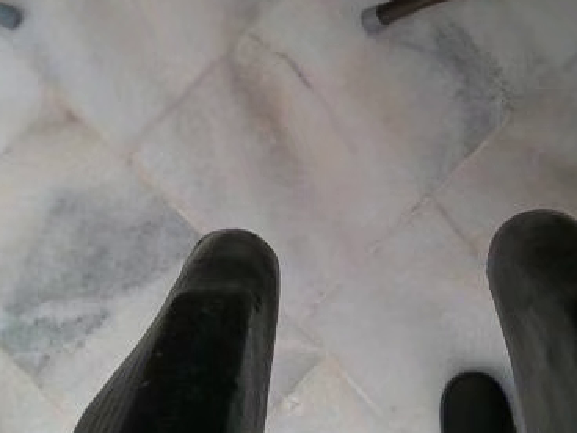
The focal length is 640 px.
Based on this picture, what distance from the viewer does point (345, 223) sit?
663 millimetres

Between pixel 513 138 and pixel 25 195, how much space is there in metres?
0.536

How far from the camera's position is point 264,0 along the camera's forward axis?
718 millimetres

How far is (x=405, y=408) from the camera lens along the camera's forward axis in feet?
2.056

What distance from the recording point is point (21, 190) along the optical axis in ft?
2.440

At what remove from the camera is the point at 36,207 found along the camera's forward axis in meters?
0.736

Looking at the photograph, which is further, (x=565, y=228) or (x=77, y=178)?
(x=77, y=178)

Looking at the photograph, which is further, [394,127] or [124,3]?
[124,3]

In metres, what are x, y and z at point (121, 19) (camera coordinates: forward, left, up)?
(0.750, 0.189, 0.224)

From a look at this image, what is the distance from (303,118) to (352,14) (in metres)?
0.126

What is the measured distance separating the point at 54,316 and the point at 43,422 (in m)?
0.113

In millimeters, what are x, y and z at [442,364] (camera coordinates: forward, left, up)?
(625, -154, -148)

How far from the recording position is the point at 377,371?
0.637 m

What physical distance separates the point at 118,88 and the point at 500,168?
42.9 cm

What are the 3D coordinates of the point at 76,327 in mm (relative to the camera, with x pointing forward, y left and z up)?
(709, 228, -120)

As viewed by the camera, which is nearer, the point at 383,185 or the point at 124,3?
the point at 383,185

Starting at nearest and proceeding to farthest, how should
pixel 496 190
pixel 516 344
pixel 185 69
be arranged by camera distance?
1. pixel 516 344
2. pixel 496 190
3. pixel 185 69

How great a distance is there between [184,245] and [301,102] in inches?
7.80

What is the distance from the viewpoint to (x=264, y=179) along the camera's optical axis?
68.8cm

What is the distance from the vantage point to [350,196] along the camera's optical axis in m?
0.666

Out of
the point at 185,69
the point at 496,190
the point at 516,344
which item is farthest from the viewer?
the point at 185,69

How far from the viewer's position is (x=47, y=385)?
2.320 ft

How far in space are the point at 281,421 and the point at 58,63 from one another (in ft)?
1.551
